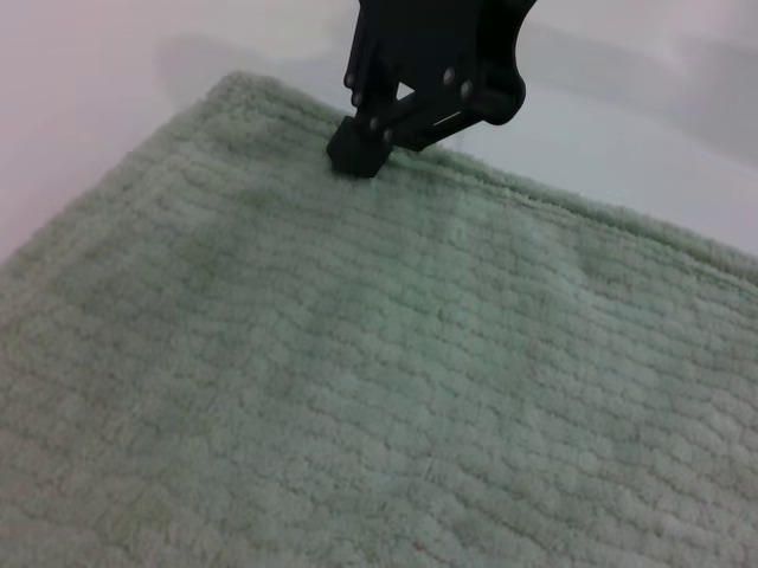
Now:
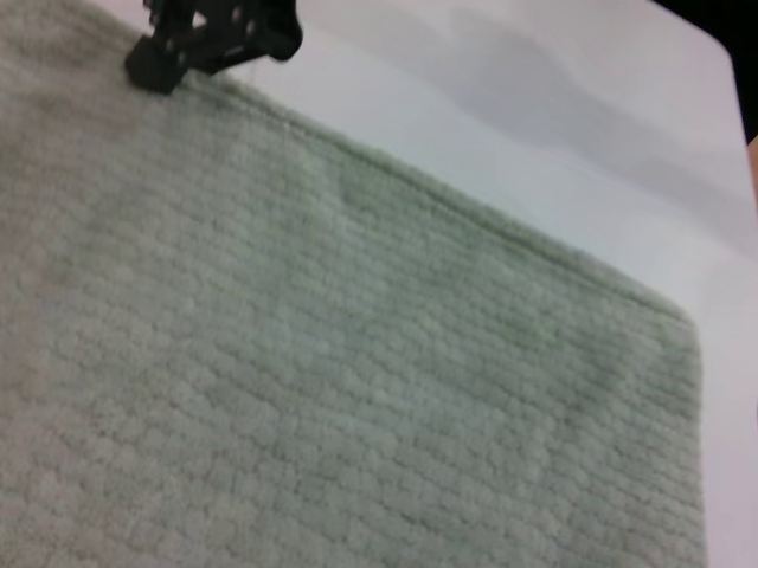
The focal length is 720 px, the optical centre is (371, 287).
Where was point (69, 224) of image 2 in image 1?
[288, 329]
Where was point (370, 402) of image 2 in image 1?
[660, 534]
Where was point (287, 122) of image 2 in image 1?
[507, 188]
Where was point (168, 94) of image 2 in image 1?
[376, 174]
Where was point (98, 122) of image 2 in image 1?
[310, 213]
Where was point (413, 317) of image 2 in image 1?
[698, 415]
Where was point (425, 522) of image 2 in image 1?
out of view
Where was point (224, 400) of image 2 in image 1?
[477, 538]
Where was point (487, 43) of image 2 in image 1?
[722, 67]
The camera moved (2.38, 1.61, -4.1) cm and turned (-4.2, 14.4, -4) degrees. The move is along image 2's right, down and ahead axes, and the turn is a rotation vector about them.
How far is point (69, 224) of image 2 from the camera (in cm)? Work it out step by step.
Same point in image 1: (288, 329)
Lens distortion: small
With the camera's turn undone = (288, 329) rotated by (4.2, -14.4, 4) degrees = (94, 264)
Disparity in y = 264 - 224 = 40 px
Pixels from centre = 264 - 287 = -23 px
Depth = (focal length × move down - pixels from centre × move ahead) / disparity = (720 × 1.61 - (-23) × (-4.1)) / 40 = (1159.2 - 94.3) / 40 = 1064.9 / 40 = 26.6 cm
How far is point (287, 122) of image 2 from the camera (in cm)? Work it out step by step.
Same point in image 1: (507, 188)
Lens distortion: small
With the camera's turn undone = (507, 188) rotated by (4.2, -14.4, 4) degrees = (333, 139)
Disparity in x = 333 - 287 = 46 px
Pixels from centre = 333 - 371 = -38 px
Depth = (focal length × move right - pixels from centre × move ahead) / disparity = (720 × 2.38 - (-38) × (-4.1)) / 46 = (1713.6 - 155.8) / 46 = 1557.8 / 46 = 33.9 cm
